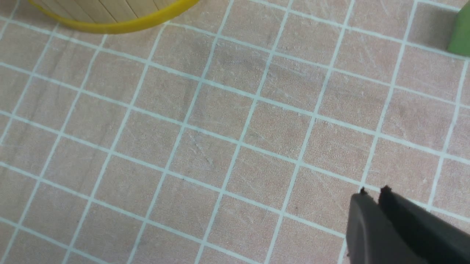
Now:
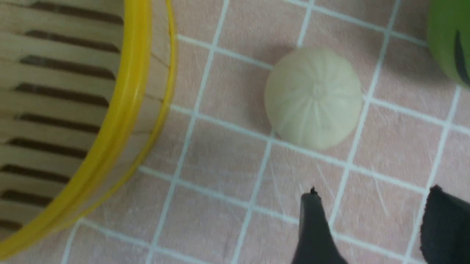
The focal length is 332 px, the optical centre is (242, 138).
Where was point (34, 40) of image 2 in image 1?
out of view
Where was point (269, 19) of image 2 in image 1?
out of view
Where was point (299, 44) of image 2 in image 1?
out of view
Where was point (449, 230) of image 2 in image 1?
on the gripper
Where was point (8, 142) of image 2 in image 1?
out of view
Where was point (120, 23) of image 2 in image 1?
out of view
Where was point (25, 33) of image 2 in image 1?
out of view
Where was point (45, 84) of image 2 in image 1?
out of view
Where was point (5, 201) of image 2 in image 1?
out of view
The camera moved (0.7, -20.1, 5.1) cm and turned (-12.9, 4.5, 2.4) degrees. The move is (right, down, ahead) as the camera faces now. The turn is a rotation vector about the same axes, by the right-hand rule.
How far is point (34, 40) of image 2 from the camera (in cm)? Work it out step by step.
In image 1: out of view, so can't triangulate
Estimated depth ≈ 17.6 cm
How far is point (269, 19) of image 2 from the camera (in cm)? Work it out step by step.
In image 1: out of view, so can't triangulate
Estimated depth ≈ 19.9 cm
